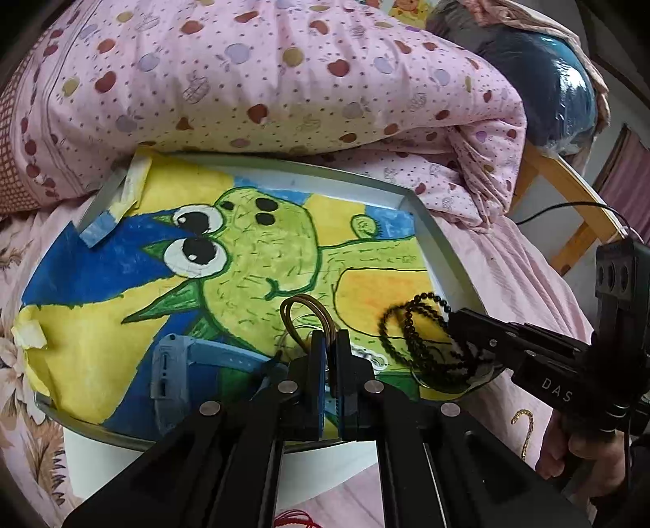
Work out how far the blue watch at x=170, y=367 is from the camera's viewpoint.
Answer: The depth is 92 mm.
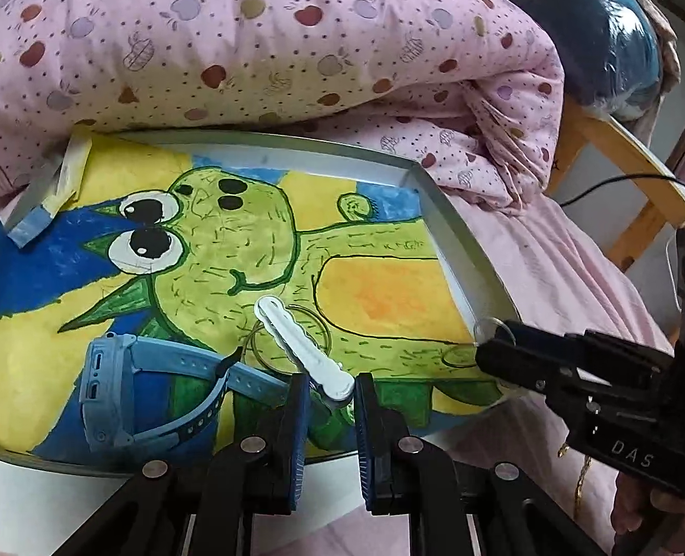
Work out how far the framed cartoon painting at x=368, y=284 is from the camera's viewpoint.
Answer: The depth is 224 mm.
